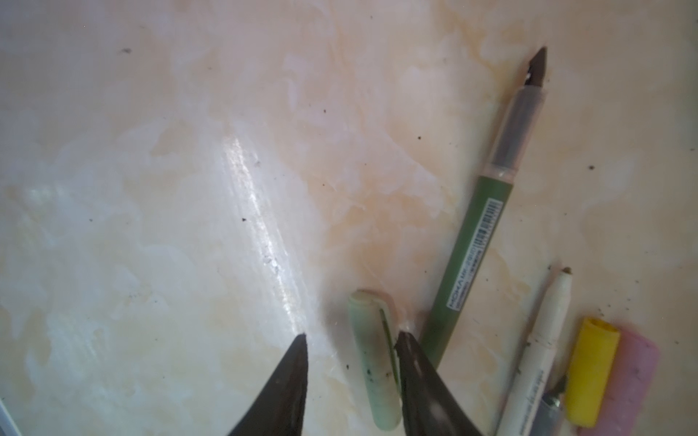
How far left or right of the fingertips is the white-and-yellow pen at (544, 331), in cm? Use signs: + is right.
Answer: +7.9
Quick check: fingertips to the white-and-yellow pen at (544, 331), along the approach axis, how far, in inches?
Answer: 0.2
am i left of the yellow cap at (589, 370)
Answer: Yes
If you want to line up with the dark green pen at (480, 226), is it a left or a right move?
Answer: right
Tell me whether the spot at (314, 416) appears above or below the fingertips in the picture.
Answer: Below
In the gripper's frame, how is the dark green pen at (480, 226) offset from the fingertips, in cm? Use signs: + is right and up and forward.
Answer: [+4.8, +4.1, +1.5]
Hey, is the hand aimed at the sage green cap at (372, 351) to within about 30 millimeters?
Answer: Yes
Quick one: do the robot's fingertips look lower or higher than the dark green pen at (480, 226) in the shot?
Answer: Lower
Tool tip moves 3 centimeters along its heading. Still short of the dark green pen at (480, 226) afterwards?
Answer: No
